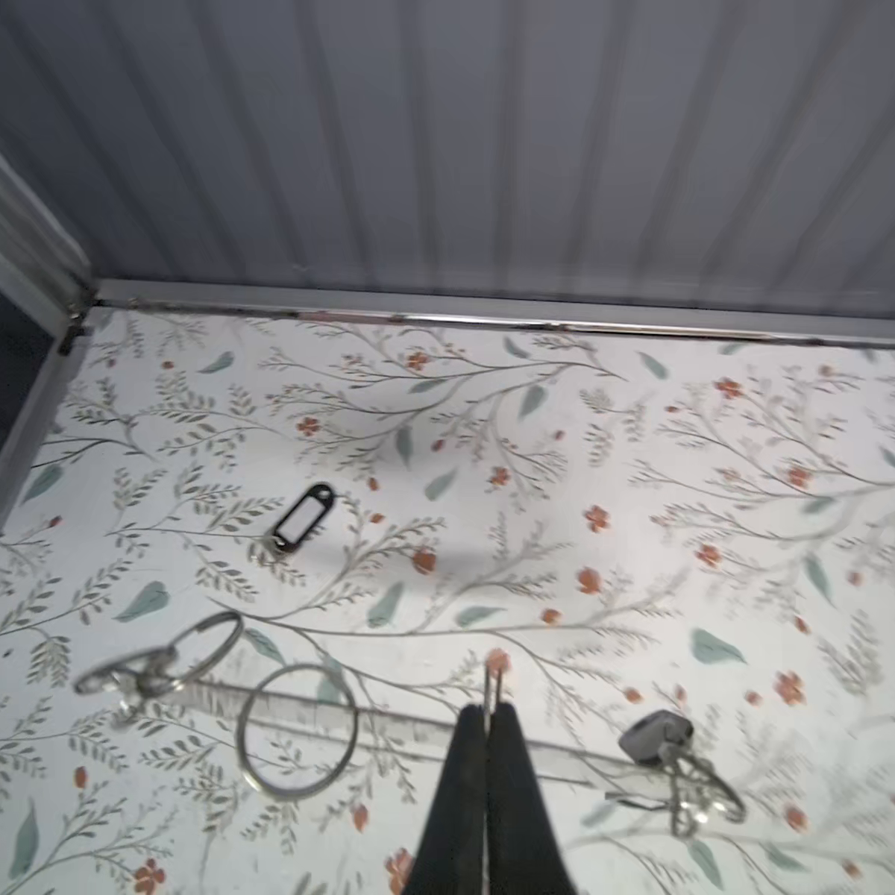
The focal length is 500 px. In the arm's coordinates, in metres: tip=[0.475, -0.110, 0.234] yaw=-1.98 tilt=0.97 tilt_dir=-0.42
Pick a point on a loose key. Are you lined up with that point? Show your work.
Loose key: at (303, 517)
Where the gripper would land if lowered straight down: (477, 744)
Error right in the image: about -0.115 m
Error up in the image: about 0.125 m
Image right, in the arm's axes = (cos(yaw), sin(yaw)) = (cos(-1.98), sin(-1.98)) = (-0.398, -0.917)
Image up, in the arm's axes = (-sin(yaw), cos(yaw)) = (0.917, -0.398)
Move = error right * image right + error up * image up = -0.115 * (-0.398, -0.917) + 0.125 * (0.917, -0.398) = (0.160, 0.056) m
New position = tip + move = (0.475, -0.110) + (0.160, 0.056) = (0.635, -0.054) m
Length of the move = sqrt(0.160^2 + 0.056^2) = 0.170 m
Lined up (within 0.02 m)? 0.170 >= 0.02, so no
